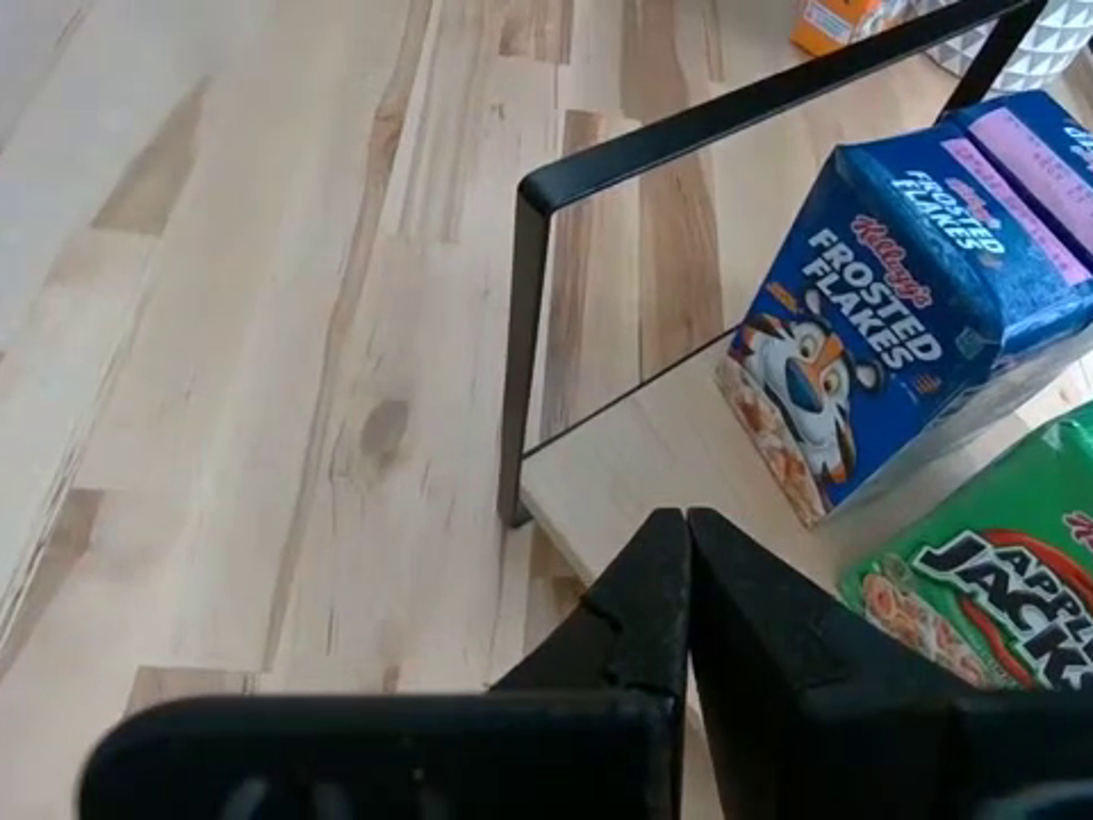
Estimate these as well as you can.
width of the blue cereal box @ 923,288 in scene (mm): 73
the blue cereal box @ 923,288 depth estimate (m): 0.194
